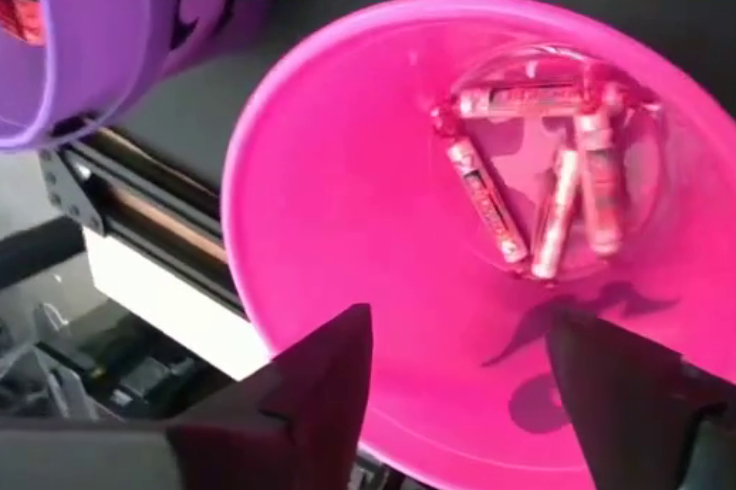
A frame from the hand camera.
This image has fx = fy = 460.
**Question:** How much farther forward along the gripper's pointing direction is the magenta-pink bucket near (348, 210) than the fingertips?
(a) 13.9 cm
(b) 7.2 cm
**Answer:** b

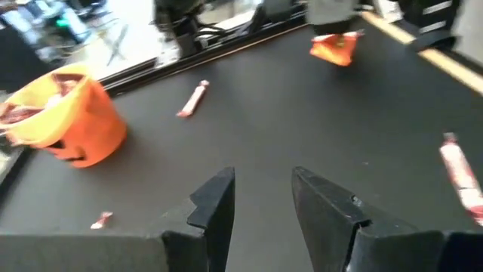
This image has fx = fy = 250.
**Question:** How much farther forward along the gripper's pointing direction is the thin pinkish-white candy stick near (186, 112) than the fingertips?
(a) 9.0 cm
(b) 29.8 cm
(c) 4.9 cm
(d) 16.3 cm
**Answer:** b

